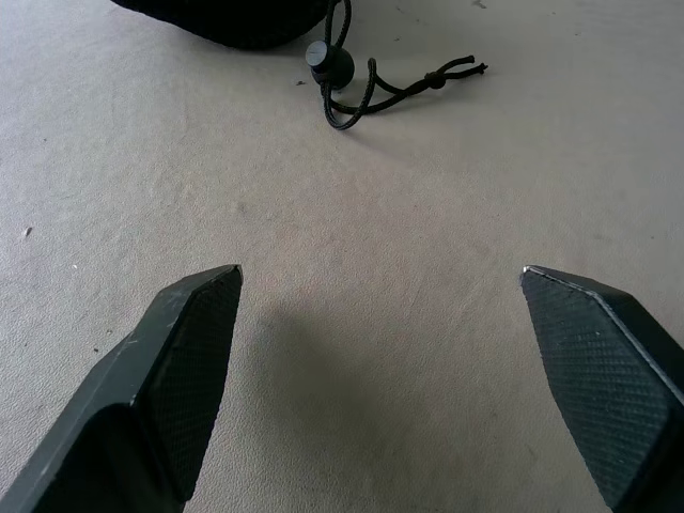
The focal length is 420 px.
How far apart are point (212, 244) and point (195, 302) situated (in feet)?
0.166

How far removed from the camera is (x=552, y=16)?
0.619ft

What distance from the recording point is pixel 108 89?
6.12 inches

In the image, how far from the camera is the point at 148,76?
0.160m

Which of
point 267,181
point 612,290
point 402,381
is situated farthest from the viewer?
point 267,181

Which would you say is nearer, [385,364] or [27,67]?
[385,364]

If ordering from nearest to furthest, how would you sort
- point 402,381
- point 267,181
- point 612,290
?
point 612,290
point 402,381
point 267,181

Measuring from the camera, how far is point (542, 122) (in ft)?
0.512

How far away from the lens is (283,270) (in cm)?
11.9

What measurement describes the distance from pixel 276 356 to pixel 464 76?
0.425 feet

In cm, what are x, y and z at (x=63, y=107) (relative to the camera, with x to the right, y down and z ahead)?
(-10.0, -5.5, 15.0)

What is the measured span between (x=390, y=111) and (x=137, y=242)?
0.098 metres

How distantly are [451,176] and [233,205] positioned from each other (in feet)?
0.235

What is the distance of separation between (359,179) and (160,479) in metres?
0.101

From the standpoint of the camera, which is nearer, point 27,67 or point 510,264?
point 510,264

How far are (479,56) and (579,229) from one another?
0.283 ft

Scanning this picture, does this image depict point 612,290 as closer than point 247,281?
Yes

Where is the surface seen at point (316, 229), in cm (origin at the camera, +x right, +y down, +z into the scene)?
(-0.7, -0.9, 12.7)

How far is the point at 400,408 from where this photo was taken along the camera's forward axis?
9.9cm

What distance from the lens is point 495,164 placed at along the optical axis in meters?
0.145

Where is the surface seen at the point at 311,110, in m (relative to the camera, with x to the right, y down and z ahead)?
(-0.011, -0.055, 0.155)

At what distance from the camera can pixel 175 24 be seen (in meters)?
0.165

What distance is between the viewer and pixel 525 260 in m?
0.125
